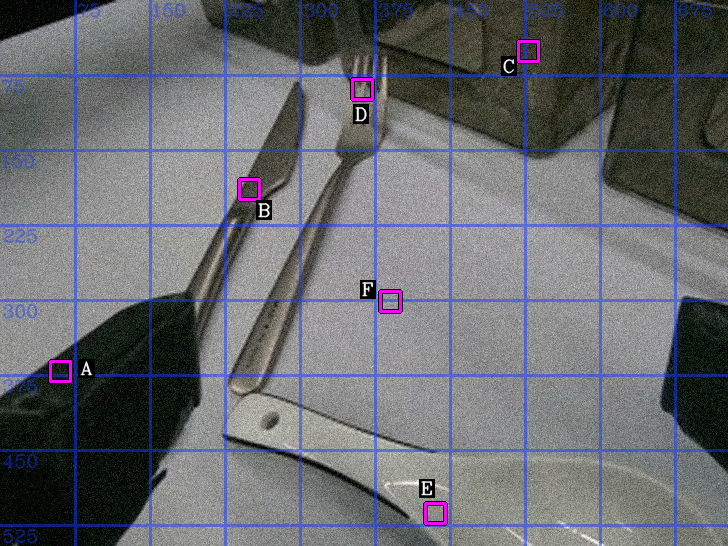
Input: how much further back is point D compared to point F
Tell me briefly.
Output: About 10.0 centimetres further away.
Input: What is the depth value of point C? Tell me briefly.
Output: I'd estimate 19.8 centimetres.
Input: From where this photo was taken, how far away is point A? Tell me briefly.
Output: It's roughly 6.4 centimetres from the lens.
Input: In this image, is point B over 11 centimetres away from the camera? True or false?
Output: true
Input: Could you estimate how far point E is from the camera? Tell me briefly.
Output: Approximately 12.0 centimetres.
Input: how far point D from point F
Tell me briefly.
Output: My estimate is 15.3 centimetres.
